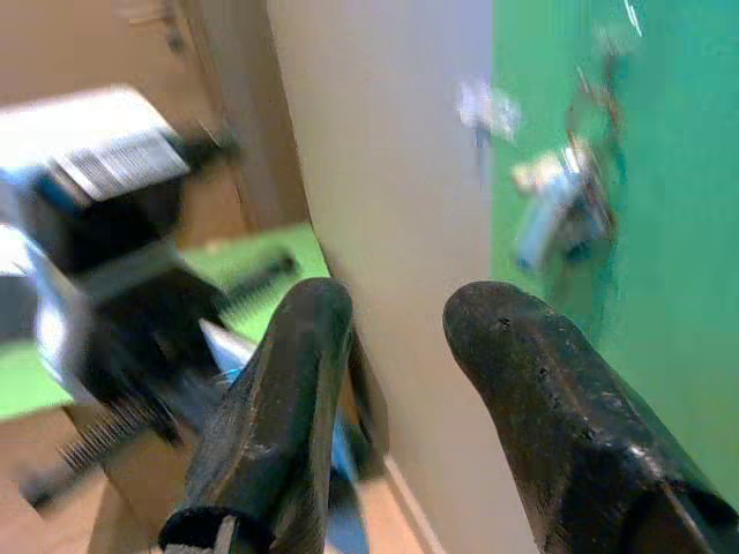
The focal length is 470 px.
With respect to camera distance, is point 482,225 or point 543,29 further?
point 482,225

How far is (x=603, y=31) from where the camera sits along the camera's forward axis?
0.212m

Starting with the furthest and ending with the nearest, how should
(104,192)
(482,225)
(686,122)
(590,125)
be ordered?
(482,225), (590,125), (686,122), (104,192)

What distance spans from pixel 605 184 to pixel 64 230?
0.234 meters

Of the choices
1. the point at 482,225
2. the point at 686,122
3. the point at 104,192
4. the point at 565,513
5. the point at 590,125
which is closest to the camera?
the point at 565,513

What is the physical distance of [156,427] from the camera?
0.154 metres

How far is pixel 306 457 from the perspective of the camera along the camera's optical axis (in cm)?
6.0

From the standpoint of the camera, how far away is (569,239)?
0.253 metres

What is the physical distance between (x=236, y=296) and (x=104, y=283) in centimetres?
4.5

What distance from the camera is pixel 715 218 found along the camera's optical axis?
187mm

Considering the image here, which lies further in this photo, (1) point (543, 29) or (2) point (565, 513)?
(1) point (543, 29)

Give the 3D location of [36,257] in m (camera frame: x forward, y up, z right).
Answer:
(0.145, 0.003, -0.106)

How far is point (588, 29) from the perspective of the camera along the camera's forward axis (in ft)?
0.721

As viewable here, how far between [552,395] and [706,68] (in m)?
0.178

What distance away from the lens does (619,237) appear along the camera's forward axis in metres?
0.236

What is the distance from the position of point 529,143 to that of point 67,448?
0.277m

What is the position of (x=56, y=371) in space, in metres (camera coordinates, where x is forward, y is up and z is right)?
(0.160, -0.036, -0.110)

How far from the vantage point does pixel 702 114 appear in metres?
0.181

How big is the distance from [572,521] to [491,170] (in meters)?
0.310

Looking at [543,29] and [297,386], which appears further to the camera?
[543,29]

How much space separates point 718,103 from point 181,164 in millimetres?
196

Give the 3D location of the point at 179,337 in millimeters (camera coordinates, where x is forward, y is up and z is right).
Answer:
(154, -23, -64)

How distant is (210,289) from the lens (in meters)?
0.168
